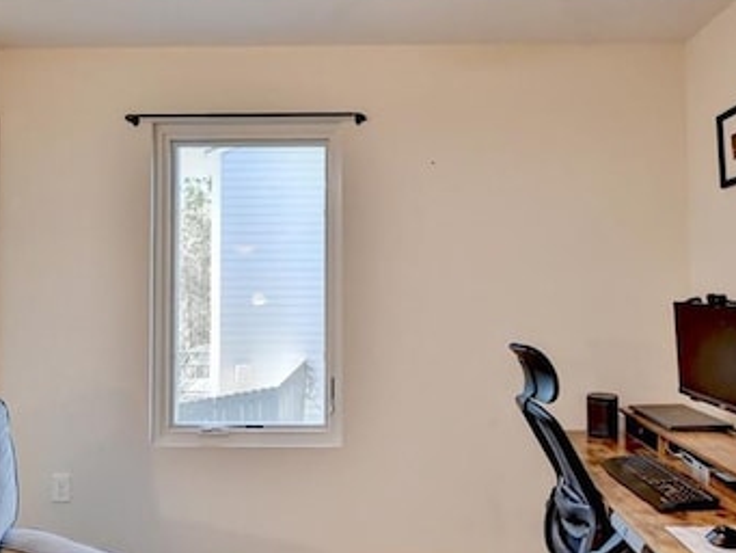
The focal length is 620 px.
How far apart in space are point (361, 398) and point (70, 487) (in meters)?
1.42

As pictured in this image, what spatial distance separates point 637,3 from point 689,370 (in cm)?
148

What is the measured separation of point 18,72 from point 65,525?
2.14 metres

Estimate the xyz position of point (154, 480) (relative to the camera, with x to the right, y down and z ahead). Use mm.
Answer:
(-983, 956, 2963)

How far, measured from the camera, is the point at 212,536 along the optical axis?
293 centimetres

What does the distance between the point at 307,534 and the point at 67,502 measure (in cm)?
113

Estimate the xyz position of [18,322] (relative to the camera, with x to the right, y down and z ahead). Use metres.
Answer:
(-1.62, 0.22, 3.05)

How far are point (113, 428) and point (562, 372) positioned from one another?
2.11 m

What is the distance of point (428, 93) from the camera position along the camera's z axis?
2913mm

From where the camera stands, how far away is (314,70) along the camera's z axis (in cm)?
297

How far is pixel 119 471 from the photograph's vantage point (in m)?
2.98

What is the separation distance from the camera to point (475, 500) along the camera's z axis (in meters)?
2.83

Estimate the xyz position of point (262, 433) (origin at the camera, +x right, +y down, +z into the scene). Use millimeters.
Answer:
(-480, 732, 2917)

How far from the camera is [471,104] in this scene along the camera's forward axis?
2.89m

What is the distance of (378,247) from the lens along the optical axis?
291 cm

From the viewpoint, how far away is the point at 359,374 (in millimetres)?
2896

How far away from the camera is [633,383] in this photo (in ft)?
9.18

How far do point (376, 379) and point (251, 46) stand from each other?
166 cm

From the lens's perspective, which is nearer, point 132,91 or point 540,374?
point 540,374

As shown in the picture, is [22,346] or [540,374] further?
[22,346]
